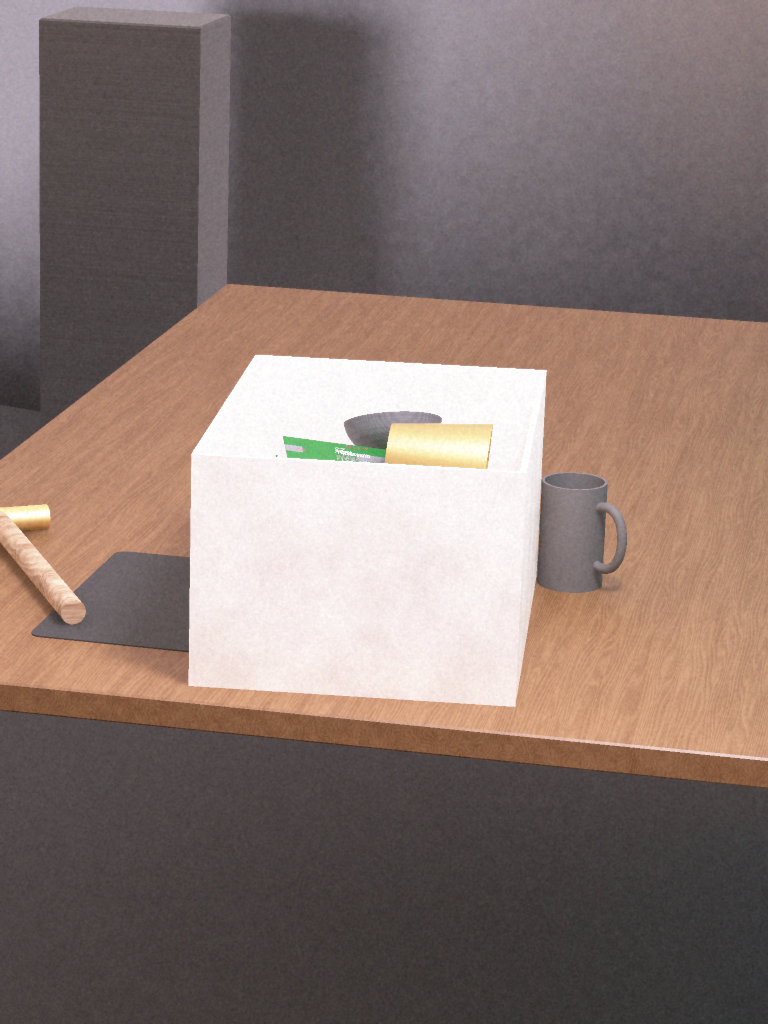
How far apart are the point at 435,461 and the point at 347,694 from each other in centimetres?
25.5

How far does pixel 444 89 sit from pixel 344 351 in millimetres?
2100

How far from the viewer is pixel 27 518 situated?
9.892 feet

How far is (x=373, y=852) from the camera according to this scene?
4.154m

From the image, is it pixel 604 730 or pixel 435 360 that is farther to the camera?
pixel 435 360

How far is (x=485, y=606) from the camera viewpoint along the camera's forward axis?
2.532 metres

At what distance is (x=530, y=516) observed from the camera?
266.1 cm

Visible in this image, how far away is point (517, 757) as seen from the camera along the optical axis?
2.495m

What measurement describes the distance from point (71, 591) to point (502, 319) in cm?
150.3

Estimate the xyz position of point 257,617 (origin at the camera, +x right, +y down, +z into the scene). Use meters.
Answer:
(-0.115, 0.096, 2.556)

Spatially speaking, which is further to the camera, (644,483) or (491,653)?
(644,483)

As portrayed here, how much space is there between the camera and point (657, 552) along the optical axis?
9.943 feet

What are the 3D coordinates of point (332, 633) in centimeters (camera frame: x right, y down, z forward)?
(-4.7, 11.0, 255.3)

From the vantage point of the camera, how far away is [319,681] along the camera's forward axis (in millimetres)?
2567

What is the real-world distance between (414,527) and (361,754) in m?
2.053

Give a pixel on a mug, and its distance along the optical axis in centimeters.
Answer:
(576, 533), 286.7 centimeters

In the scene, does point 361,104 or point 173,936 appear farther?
point 361,104

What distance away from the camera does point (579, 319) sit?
4.151 meters
